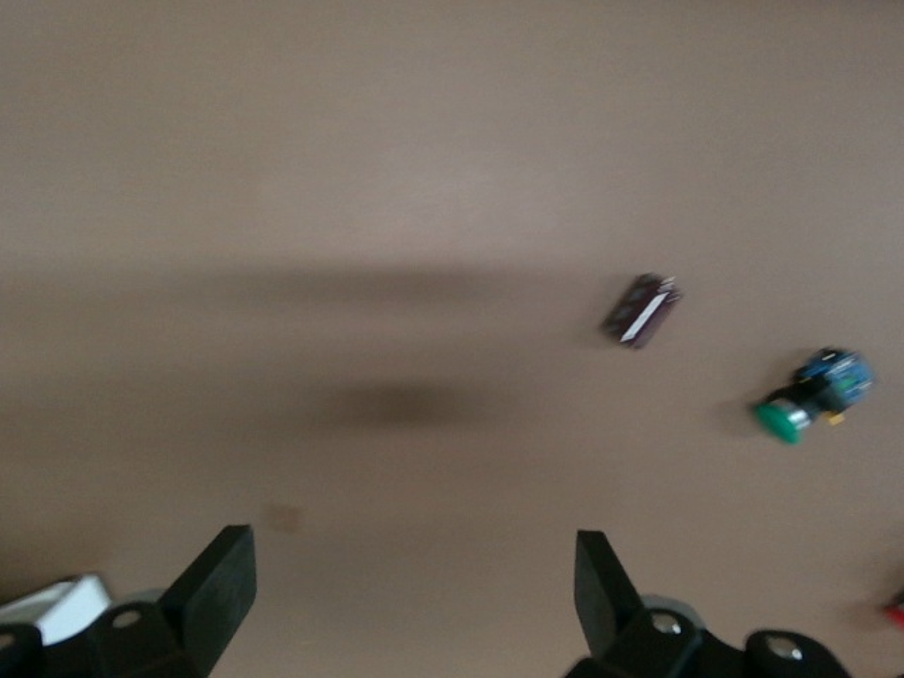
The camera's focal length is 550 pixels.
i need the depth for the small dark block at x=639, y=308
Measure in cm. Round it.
~39 centimetres
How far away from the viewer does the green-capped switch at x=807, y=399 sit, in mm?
~412 millimetres
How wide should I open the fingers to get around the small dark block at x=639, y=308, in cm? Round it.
~4 centimetres
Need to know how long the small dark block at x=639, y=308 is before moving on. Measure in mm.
~58 millimetres
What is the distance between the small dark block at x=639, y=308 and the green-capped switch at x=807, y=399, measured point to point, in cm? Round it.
~15 centimetres
